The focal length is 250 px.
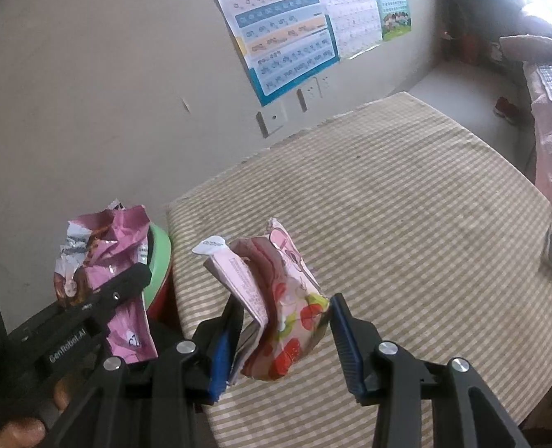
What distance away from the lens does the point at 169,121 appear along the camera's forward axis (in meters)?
0.520

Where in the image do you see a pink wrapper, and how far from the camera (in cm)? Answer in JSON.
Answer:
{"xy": [280, 306], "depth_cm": 9.7}

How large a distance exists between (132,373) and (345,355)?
0.243ft

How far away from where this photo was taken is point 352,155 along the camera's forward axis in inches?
14.45

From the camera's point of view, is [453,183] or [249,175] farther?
[249,175]

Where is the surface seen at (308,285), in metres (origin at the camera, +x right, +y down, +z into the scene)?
(0.014, 0.026, 0.105)

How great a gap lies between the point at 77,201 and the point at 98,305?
1.609 feet

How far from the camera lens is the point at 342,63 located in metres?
0.794

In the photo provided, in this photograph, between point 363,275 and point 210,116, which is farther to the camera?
point 210,116

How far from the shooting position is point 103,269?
147 mm

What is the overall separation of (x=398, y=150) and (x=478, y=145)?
0.152 metres

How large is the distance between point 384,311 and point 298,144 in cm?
30.4

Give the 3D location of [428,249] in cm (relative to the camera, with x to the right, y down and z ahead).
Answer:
(17.1, 2.7, 24.6)

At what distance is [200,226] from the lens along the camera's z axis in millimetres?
375

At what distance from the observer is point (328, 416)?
18.0 centimetres

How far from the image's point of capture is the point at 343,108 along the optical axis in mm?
923

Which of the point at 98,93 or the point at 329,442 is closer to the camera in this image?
the point at 329,442

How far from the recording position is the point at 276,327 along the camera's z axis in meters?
0.095
